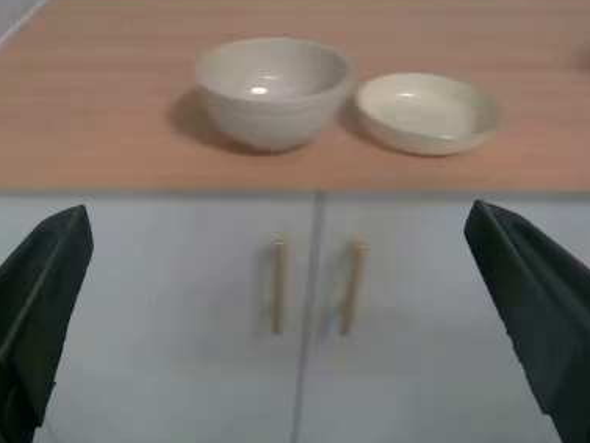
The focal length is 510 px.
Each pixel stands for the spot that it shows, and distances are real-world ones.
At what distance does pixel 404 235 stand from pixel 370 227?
1.51 inches

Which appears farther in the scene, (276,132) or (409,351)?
(409,351)

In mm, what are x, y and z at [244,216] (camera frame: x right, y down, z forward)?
(-52, -4, 508)

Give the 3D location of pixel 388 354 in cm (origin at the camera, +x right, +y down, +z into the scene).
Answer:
(12.3, 17.9, 68.8)

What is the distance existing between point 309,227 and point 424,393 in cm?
38.5

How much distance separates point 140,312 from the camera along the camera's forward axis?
0.607 metres

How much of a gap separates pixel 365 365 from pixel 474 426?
0.272m

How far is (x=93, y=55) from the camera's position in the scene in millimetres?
654

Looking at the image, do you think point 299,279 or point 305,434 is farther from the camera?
point 305,434

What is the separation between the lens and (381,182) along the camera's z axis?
0.471 metres

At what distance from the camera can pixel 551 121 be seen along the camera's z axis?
574mm

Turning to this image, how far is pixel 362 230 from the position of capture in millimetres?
531

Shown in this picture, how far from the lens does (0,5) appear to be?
65.6 centimetres

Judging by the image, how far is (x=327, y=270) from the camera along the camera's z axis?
0.568 metres

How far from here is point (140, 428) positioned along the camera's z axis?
82.7cm

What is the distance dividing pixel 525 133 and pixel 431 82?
4.37 inches
